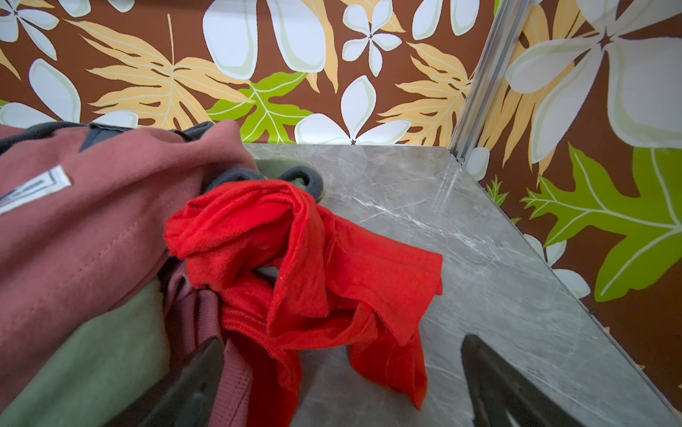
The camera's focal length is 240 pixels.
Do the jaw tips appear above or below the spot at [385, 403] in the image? Above
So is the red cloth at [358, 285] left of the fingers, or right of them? Right
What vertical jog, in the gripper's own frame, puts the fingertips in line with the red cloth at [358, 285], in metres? Down 0.032 metres
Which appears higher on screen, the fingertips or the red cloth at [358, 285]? The red cloth at [358, 285]
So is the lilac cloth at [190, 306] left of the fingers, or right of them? Left
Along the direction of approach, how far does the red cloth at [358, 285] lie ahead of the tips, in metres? 0.068 metres
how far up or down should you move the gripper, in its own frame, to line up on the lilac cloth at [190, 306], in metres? Down 0.023 metres
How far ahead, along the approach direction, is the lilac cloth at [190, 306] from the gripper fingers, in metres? 0.043 metres
